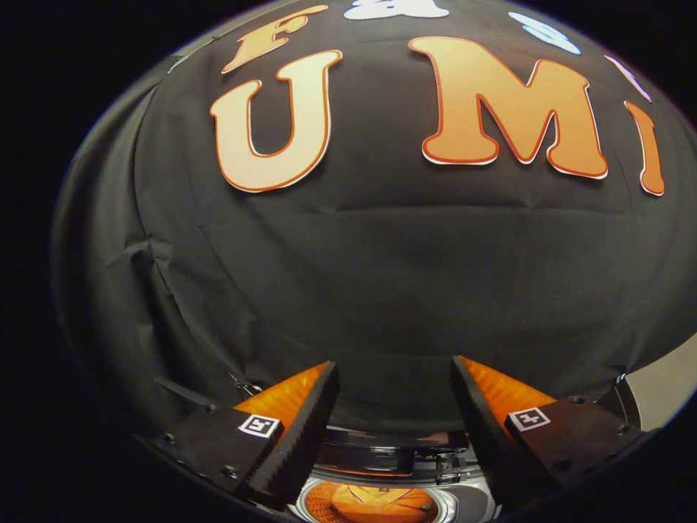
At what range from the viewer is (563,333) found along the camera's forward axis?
37.5cm

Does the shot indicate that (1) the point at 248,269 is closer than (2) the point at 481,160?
No

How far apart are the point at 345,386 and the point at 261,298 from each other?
1.405ft

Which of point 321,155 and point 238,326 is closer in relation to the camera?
point 321,155

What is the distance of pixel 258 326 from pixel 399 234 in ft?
1.710

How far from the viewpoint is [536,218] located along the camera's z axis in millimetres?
300

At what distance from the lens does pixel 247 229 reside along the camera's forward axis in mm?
483

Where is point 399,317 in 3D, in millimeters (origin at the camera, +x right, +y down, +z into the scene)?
(105, 135, 473)

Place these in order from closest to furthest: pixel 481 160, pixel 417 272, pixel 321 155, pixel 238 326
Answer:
pixel 481 160, pixel 321 155, pixel 417 272, pixel 238 326

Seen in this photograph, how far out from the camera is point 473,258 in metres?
0.369

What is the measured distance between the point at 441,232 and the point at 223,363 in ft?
2.649

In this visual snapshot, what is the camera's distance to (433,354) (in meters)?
0.503

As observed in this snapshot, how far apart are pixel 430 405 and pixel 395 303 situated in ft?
1.755

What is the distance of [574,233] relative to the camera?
11.04 inches

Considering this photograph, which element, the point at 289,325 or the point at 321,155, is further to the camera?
the point at 289,325

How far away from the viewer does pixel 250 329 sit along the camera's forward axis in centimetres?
66.7

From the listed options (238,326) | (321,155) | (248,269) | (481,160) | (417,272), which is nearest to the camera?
(481,160)

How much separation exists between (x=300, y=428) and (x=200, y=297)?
67.2 centimetres

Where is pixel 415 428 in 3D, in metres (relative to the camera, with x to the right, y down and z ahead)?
(0.226, 0.784, 0.680)

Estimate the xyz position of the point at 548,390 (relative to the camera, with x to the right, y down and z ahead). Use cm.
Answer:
(69.0, 55.3, 47.1)

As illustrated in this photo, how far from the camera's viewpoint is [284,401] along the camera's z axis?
0.307ft

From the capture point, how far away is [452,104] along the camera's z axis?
0.254m

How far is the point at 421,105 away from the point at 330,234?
302 millimetres
